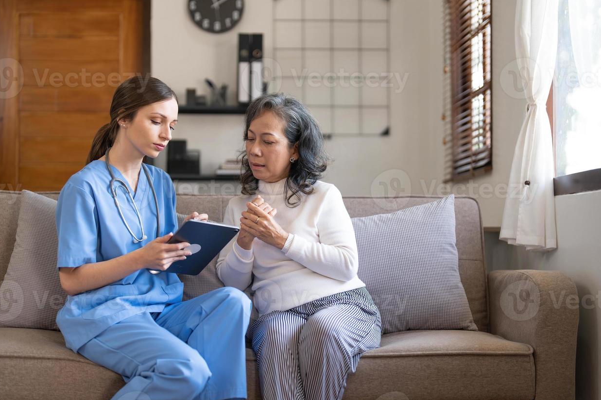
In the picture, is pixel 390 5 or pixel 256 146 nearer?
pixel 256 146

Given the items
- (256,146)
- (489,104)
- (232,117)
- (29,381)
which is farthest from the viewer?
(232,117)

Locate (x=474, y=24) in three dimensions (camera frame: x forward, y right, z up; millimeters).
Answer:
(3278, 899, 911)

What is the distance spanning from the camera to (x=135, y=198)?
1.75 m

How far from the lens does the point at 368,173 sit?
406 cm

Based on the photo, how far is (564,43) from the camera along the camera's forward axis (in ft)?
7.15

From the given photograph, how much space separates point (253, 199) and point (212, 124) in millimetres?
2176

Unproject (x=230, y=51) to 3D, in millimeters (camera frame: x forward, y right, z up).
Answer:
(4031, -447, 947)

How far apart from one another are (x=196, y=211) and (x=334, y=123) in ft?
6.94

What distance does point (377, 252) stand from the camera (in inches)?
79.5

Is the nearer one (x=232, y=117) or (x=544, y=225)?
(x=544, y=225)

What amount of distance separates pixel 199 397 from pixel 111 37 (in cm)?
317

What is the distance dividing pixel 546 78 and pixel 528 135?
0.20 meters

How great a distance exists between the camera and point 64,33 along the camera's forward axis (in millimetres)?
4059

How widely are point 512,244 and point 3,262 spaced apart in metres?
1.72

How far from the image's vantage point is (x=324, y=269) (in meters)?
1.74

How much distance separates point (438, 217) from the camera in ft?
6.81

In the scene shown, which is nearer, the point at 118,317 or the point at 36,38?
the point at 118,317

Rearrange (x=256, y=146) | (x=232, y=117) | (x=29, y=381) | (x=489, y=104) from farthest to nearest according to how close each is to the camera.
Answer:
(x=232, y=117), (x=489, y=104), (x=256, y=146), (x=29, y=381)

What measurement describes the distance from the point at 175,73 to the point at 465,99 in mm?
1803

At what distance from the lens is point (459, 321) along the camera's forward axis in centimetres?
194

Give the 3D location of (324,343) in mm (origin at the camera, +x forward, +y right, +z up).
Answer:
(1541, 59, -351)

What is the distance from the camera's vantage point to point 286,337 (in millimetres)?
1600
